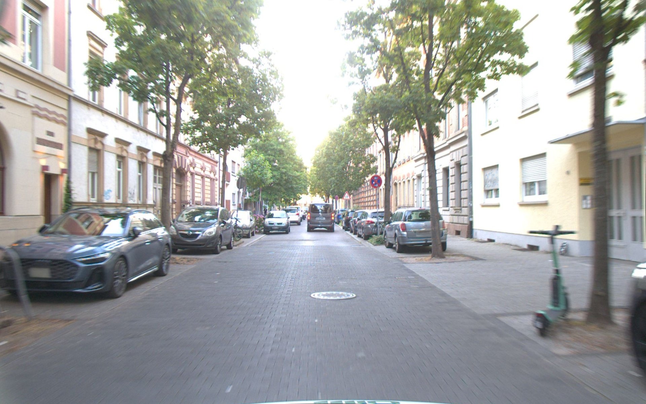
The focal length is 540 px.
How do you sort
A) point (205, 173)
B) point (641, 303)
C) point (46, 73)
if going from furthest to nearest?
point (205, 173) > point (46, 73) > point (641, 303)

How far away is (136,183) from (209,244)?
809cm

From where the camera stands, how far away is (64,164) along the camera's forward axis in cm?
1718

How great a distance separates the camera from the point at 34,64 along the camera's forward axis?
15.9 metres

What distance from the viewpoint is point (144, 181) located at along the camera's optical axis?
84.2 feet

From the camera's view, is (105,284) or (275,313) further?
(105,284)

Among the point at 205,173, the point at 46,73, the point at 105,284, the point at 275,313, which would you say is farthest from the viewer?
the point at 205,173

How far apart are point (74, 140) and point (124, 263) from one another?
33.0 ft

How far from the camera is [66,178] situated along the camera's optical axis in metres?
17.4

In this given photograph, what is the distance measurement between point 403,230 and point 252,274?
7.18 metres

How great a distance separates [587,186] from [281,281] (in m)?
8.80

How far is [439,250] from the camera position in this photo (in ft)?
51.4

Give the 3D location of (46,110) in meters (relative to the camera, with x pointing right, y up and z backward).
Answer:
(-8.35, 2.48, -16.07)

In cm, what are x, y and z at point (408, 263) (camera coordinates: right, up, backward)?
(214, -165, -1448)

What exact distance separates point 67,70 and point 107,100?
11.1ft

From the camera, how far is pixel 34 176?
15.3 m

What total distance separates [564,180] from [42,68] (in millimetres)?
15519

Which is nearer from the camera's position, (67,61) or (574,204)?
(574,204)

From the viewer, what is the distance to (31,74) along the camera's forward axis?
14.9 meters

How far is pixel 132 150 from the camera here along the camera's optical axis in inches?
935

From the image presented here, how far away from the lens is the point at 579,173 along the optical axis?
47.4 ft

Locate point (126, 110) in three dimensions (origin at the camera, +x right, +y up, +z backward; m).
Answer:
(-8.56, 3.55, -23.06)

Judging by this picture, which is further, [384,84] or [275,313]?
[384,84]
